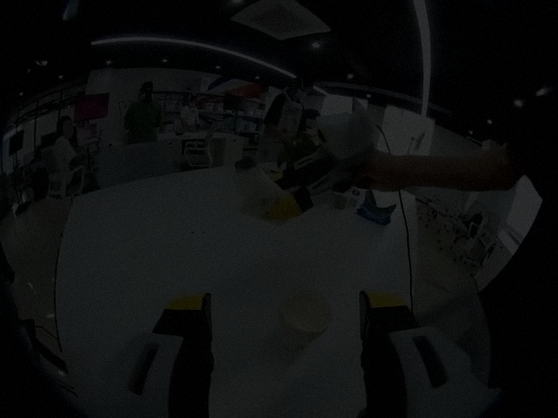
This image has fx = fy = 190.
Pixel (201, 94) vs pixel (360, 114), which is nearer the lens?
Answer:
pixel (360, 114)
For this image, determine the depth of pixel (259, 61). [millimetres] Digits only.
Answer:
3206
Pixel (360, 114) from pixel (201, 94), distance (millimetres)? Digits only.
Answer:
5674
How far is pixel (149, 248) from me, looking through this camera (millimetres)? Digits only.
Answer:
394
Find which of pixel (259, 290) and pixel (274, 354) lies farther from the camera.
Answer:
pixel (259, 290)
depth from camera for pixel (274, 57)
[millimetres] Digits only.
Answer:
3458
